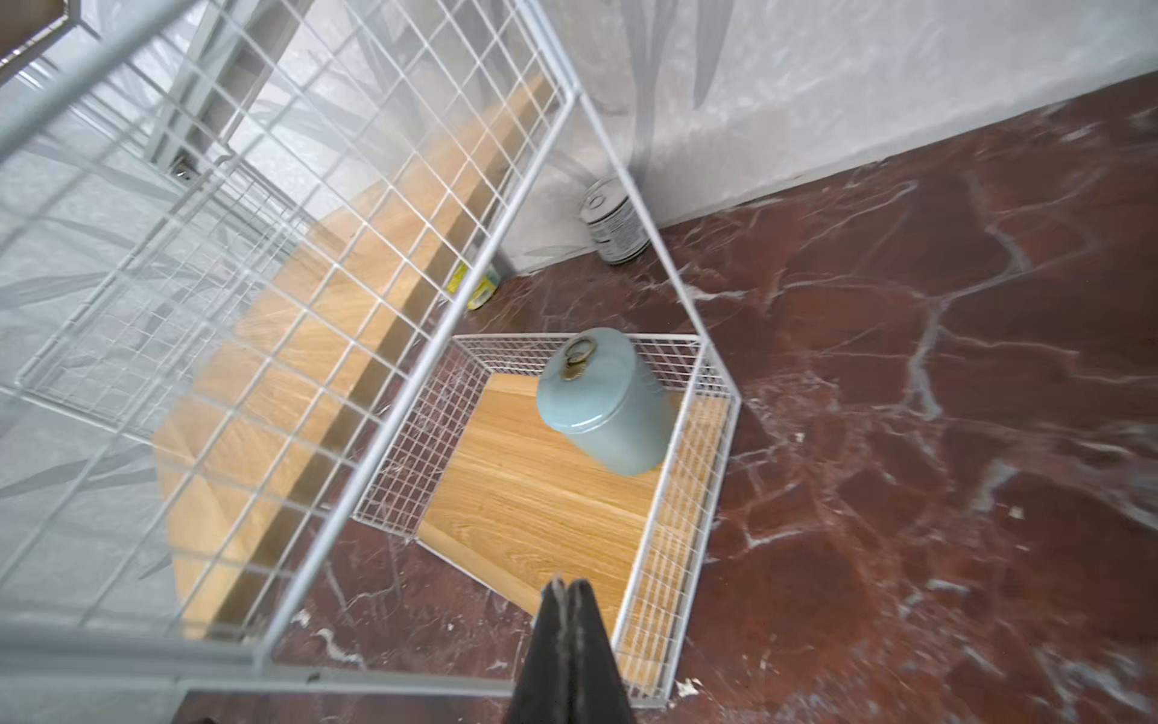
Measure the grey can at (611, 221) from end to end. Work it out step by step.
Real size ≈ 9.6 cm
Opposite edges: (593, 184), (630, 259)
Size in the image = √((630 − 593)² + (259 − 184)²) = 84 px
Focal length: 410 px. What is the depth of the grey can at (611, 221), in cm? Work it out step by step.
Depth = focal length × real size / size in the image = 410 × 9.6 / 84 = 46.9 cm
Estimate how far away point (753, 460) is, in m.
0.292
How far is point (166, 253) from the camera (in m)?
0.638
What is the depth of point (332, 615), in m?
0.472
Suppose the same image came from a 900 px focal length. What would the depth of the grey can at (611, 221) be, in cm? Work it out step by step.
Depth = focal length × real size / size in the image = 900 × 9.6 / 84 = 102.9 cm
